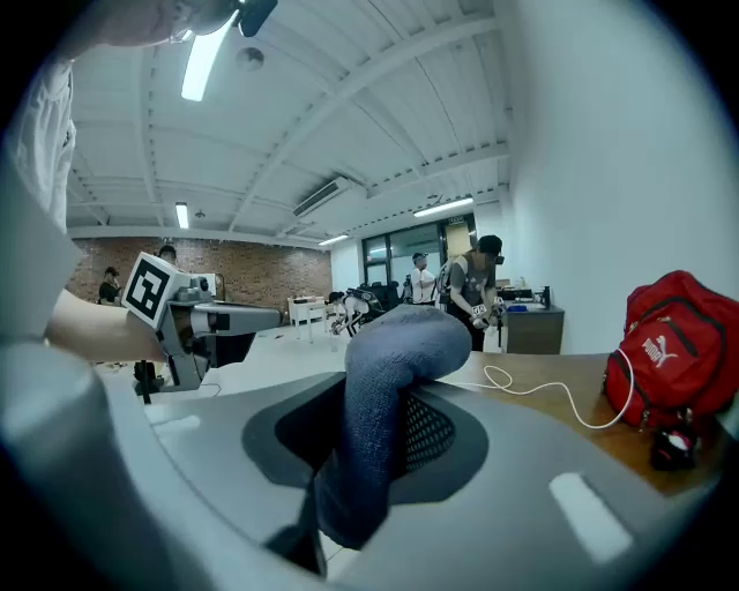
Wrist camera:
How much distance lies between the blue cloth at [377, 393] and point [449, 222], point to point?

4.77 m

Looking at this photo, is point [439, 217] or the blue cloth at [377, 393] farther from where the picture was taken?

Point [439, 217]

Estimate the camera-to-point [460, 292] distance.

1.45 m

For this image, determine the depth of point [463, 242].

3.86 m

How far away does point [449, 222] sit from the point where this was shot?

4.03 m

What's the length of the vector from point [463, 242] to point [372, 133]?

3.15 m

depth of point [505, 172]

2.35 m

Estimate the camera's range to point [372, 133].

1.81 m

